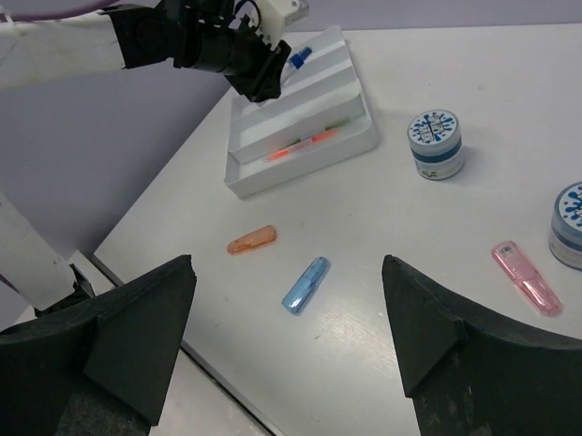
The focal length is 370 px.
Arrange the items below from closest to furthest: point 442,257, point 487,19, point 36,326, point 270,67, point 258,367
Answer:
point 36,326 → point 442,257 → point 258,367 → point 270,67 → point 487,19

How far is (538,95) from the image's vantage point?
1.615 feet

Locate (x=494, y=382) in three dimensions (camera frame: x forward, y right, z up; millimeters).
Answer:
(61, 35, -28)

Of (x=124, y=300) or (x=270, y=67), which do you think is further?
(x=270, y=67)

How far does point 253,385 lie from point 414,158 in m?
0.361

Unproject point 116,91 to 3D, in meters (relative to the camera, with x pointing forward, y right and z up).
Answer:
(0.765, -0.361, 0.262)

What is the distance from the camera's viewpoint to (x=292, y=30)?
35.81 inches

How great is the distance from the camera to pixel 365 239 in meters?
0.496

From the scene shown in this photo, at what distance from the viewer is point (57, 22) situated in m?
0.365

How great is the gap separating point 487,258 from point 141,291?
405mm

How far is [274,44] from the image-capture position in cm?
50.5

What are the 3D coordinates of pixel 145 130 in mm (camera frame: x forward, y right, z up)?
(832, -326, 196)

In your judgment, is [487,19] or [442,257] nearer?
[442,257]

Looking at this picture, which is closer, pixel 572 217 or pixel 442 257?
pixel 572 217

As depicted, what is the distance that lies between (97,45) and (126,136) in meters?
0.445

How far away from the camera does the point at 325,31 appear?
772mm

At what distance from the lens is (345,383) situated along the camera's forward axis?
1.339 ft

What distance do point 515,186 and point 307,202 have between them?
28.6cm

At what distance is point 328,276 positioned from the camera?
491mm

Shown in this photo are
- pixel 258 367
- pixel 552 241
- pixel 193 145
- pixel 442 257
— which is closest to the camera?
pixel 552 241

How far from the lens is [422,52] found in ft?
2.135

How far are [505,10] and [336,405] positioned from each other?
2.108ft

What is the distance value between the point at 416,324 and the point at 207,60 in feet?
1.464
